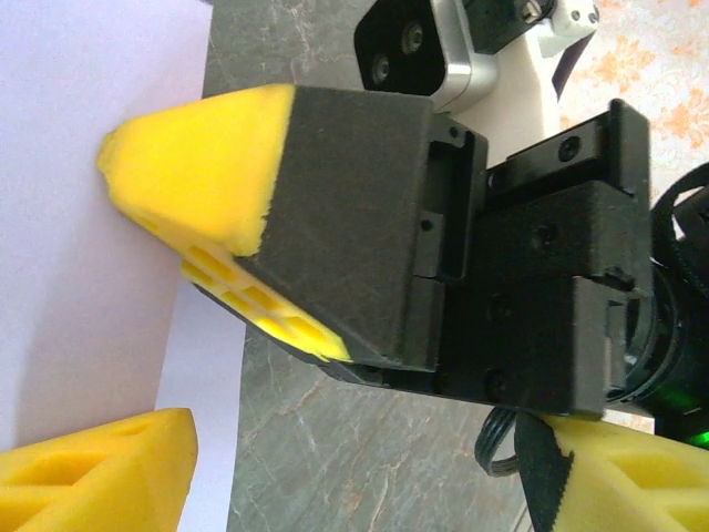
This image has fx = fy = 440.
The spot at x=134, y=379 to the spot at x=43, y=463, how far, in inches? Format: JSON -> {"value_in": 0.8}
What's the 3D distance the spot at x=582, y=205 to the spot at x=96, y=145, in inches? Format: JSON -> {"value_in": 3.7}
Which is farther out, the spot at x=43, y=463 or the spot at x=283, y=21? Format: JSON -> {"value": "spot at x=283, y=21"}
